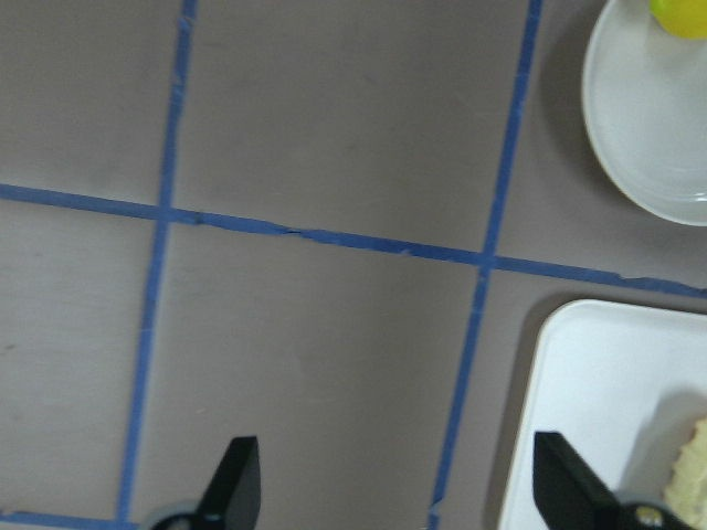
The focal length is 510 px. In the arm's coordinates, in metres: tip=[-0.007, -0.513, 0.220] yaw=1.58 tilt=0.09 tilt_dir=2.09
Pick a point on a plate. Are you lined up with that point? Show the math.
Plate: pixel (644, 77)
Spot straight below the gripper: (349, 322)
Offset right in the image ~ 0.218 m
Offset up in the image ~ 0.176 m
Image right, in the arm's axes = (cos(yaw), sin(yaw)) = (cos(1.58), sin(1.58)) = (-0.009, 1.000)
Image up, in the arm's axes = (-sin(yaw), cos(yaw)) = (-1.000, -0.009)
Move = offset right * image right + offset up * image up = 0.218 * (-0.009, 1.000) + 0.176 * (-1.000, -0.009) = (-0.178, 0.216) m
Goal = tip + move = (-0.007, -0.513) + (-0.178, 0.216) = (-0.185, -0.297) m
Distance to move = sqrt((-0.178)**2 + 0.216**2) = 0.280 m
Lined up (within 0.02 m)? 0.280 >= 0.02, so no
